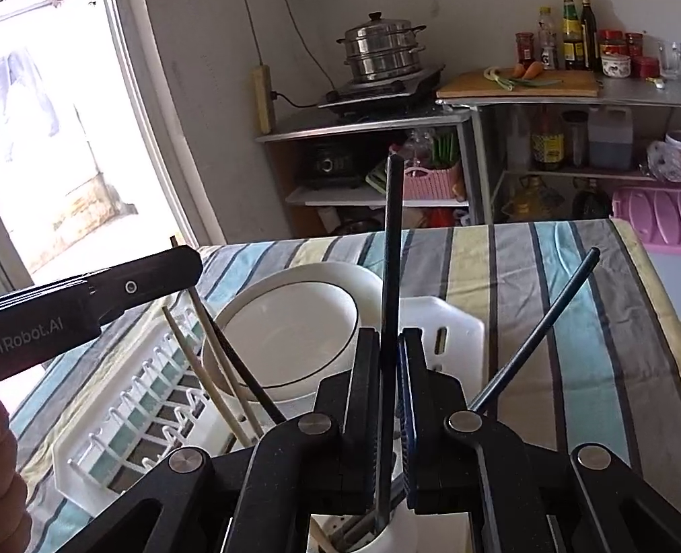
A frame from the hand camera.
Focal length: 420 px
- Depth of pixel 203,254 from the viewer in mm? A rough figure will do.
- About 638 millimeters.
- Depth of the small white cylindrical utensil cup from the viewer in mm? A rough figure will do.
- About 172 millimeters.
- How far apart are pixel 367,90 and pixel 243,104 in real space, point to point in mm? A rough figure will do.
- About 427 millimeters.
